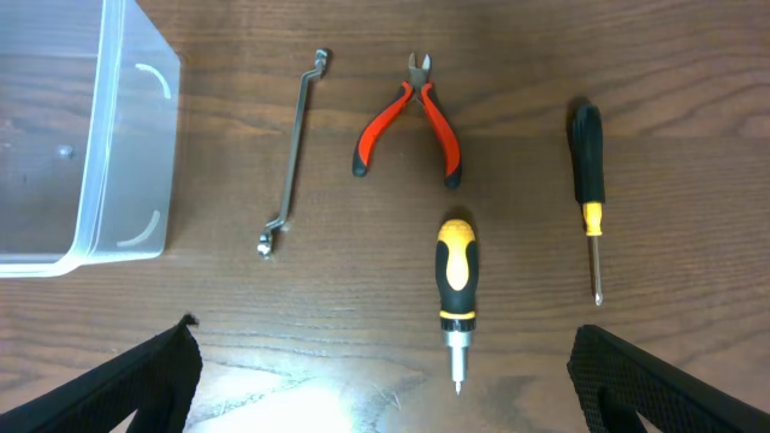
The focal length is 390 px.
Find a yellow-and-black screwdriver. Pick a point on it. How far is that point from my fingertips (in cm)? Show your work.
Where the fingertips would meet: at (380, 358), depth ≈ 9.5 cm
Yellow-and-black screwdriver: at (455, 245), depth ≈ 26.3 cm
Ahead = object depth − fingertip depth = 26.3 − 9.5 = 16.8 cm
Right of the fingertips ≈ 5.0 cm
Down from the fingertips ≈ -1.4 cm
Straight-line distance = √(ahead² + right² + down²) = √(16.8² + 5.0² + (-1.4)²) = 17.6 cm
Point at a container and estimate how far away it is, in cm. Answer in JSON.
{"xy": [70, 143], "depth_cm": 29.9}
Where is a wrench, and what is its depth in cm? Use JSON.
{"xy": [314, 73], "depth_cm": 30.6}
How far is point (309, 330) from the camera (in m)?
0.283
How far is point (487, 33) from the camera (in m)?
0.317
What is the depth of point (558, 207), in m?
0.296
